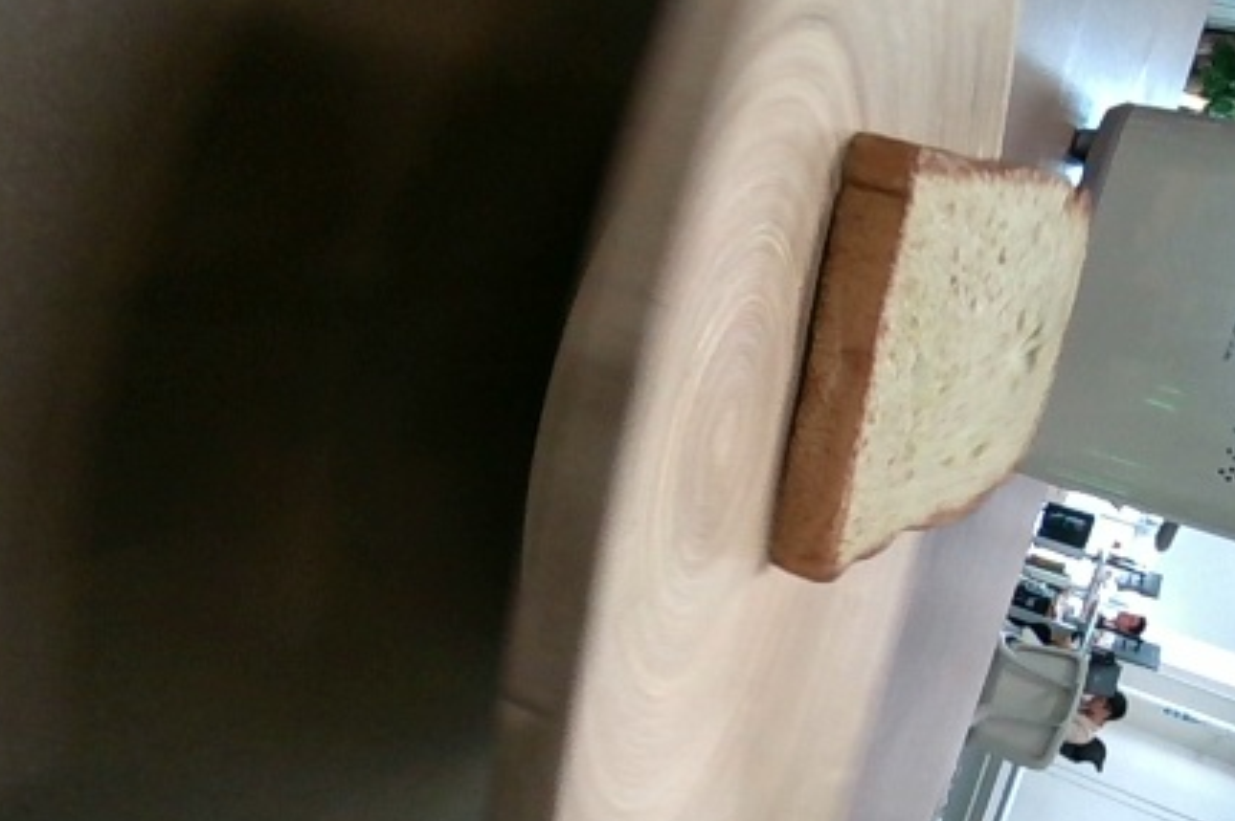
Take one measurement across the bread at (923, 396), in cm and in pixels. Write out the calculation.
Physical size ≈ 9.4 cm
Opposite edges: (893, 537), (974, 161)
Size in pixels = sqrt((974 - 893)^2 + (537 - 161)^2) = 385 px
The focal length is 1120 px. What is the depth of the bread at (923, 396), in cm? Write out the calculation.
Depth = focal length * physical size / size in pixels = 1120 * 9.4 / 385 = 27.3 cm
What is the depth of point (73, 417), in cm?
11.6
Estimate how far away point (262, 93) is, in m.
0.124
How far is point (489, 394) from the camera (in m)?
0.184
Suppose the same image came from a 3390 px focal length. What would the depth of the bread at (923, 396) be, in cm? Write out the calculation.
Depth = focal length * physical size / size in pixels = 3390 * 9.4 / 385 = 82.8 cm
